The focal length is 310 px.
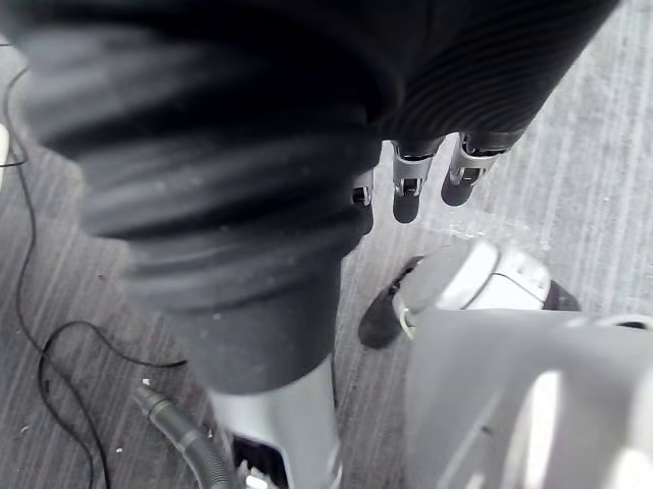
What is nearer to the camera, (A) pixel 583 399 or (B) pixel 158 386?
(A) pixel 583 399

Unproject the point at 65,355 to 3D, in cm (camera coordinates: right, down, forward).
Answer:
(-53.1, 20.6, 64.9)

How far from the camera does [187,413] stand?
59.0 centimetres

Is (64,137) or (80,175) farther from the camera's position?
(80,175)

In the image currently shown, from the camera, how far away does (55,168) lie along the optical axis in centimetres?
73.1

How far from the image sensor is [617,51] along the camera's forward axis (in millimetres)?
566

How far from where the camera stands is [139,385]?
0.61 metres

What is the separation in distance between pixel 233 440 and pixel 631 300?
27.79 inches

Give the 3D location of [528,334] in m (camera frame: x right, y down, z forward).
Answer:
(0.108, 0.040, 0.159)

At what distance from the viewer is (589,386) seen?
0.11 m

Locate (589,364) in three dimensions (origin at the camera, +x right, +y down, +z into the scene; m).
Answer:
(0.106, 0.042, 0.119)

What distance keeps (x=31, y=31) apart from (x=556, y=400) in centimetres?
17.6

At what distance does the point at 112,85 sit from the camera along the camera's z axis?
0.04 metres

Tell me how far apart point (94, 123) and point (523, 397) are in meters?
0.17

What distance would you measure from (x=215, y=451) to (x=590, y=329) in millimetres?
563

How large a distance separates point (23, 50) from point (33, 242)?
35.84 inches

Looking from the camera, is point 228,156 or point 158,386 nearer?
point 228,156

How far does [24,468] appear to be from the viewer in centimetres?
64.0

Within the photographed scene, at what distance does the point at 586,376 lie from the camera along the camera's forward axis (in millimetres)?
116

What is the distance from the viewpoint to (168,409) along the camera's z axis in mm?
554

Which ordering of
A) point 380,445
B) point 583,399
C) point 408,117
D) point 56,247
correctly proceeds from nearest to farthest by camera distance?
point 408,117
point 583,399
point 380,445
point 56,247

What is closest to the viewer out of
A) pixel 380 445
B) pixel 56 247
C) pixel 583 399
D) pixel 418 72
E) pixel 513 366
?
pixel 418 72

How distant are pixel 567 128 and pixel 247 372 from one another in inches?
29.14
